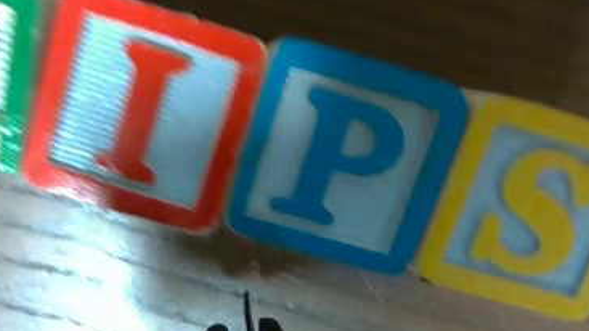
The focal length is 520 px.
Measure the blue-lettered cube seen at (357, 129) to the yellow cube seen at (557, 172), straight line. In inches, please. 1.2
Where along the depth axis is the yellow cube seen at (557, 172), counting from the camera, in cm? 7.7
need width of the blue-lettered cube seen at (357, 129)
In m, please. 0.030
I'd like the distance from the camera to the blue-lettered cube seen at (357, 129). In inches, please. 3.0
